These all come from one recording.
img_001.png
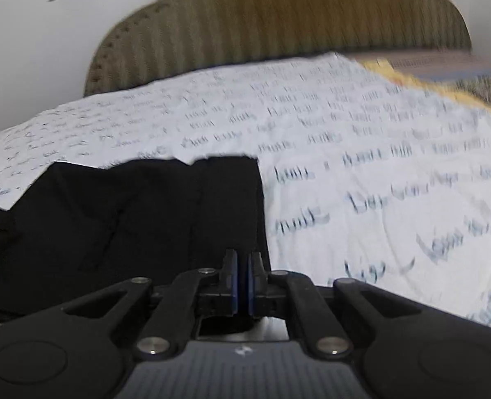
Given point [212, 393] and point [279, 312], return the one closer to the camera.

Looks like point [212, 393].

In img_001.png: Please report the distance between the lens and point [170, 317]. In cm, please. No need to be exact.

The depth is 7 centimeters.

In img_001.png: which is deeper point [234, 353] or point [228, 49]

That's point [228, 49].

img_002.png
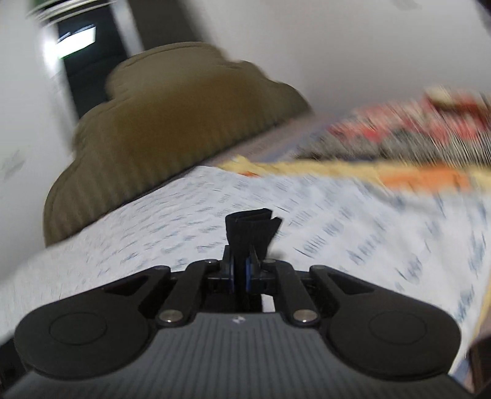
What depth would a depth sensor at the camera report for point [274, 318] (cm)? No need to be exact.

6 centimeters from the camera.

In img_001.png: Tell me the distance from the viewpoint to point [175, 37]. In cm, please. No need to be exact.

I'd say 106 centimeters.

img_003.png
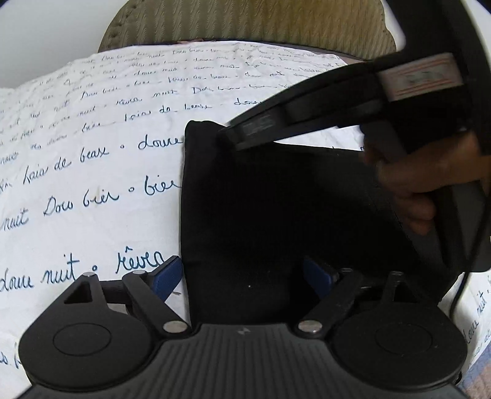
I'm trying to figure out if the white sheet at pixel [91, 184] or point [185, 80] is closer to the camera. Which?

Looks like the white sheet at pixel [91, 184].

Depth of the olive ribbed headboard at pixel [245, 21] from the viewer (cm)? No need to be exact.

83 centimeters.

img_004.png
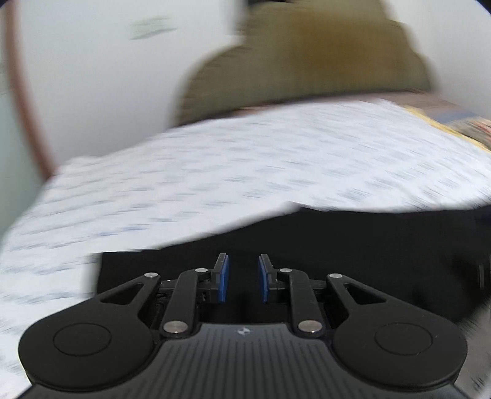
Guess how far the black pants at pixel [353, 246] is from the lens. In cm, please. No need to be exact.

Estimated at 24 centimeters.

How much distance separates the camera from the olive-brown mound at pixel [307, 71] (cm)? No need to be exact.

That's 101 centimeters.

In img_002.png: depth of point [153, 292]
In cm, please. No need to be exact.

Roughly 7 centimeters from the viewpoint.

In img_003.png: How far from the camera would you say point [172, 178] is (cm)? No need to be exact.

About 20 centimeters.

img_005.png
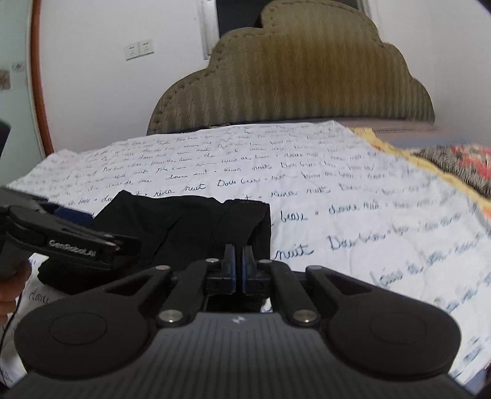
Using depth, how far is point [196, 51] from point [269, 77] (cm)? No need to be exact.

The distance is about 47 centimeters.

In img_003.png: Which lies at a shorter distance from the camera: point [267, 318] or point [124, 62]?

Point [267, 318].

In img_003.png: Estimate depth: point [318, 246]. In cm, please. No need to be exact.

It's roughly 16 centimeters from the lens.

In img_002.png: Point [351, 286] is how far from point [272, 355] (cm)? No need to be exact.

About 5 centimeters apart.

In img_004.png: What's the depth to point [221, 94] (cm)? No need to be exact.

It's about 98 centimeters away.

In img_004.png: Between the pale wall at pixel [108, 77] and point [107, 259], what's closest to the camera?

That would be point [107, 259].

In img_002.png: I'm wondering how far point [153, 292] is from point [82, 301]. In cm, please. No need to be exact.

Around 3 centimeters, point to point.

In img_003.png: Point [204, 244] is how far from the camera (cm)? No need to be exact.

The depth is 15 centimeters.

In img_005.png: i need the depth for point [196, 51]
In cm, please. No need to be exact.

I'd estimate 109 centimeters.

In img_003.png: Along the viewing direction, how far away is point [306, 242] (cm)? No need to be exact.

Maybe 16 centimeters.

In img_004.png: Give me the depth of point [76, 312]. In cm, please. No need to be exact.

Roughly 5 centimeters from the viewpoint.

